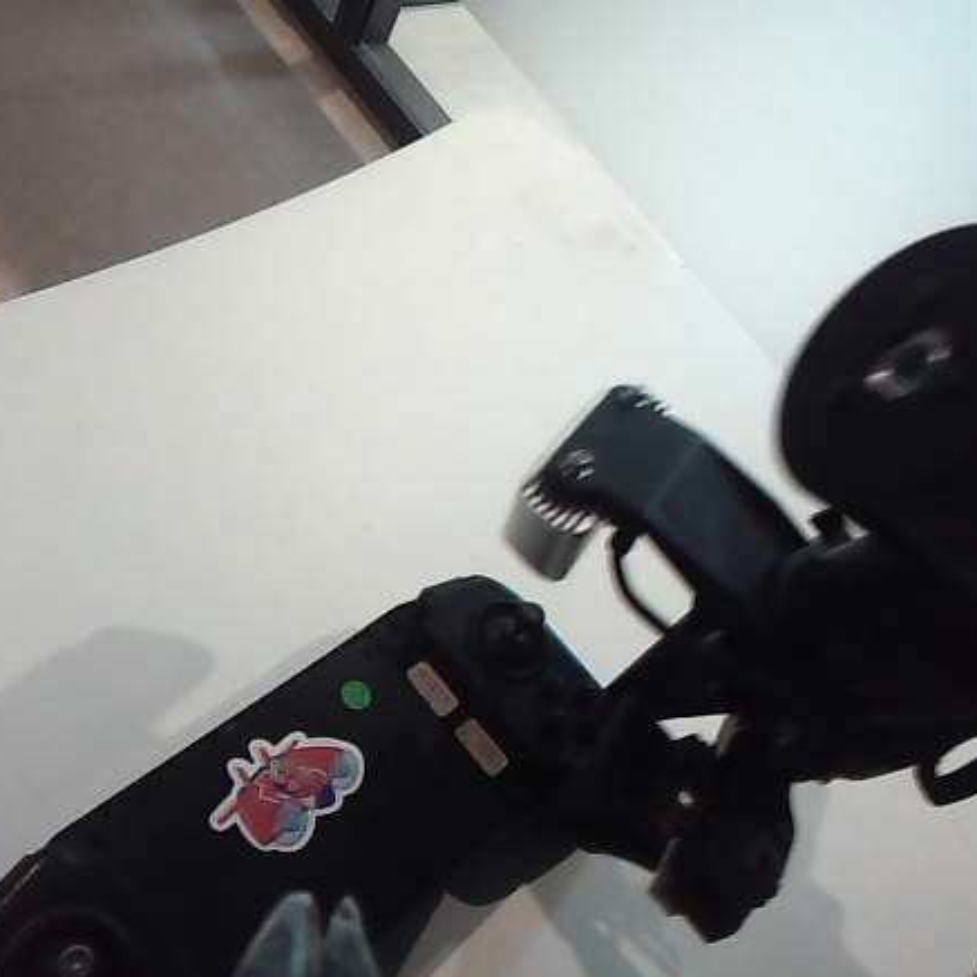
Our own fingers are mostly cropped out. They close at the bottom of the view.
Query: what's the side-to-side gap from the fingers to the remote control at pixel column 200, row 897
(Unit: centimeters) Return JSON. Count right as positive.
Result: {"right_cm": -5.5}
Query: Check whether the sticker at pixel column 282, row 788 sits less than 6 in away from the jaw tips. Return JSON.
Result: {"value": false}
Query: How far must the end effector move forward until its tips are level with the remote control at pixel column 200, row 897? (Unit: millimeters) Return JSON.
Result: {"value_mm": 142}
